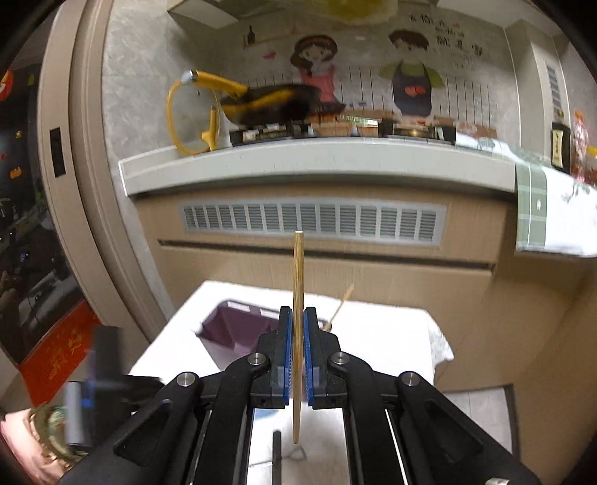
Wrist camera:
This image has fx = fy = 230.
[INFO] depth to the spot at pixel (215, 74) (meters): 0.778
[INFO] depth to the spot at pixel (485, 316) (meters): 0.406
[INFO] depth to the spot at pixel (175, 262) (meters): 0.627
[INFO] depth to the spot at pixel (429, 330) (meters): 0.412
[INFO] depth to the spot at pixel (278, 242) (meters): 0.481
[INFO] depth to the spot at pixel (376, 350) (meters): 0.370
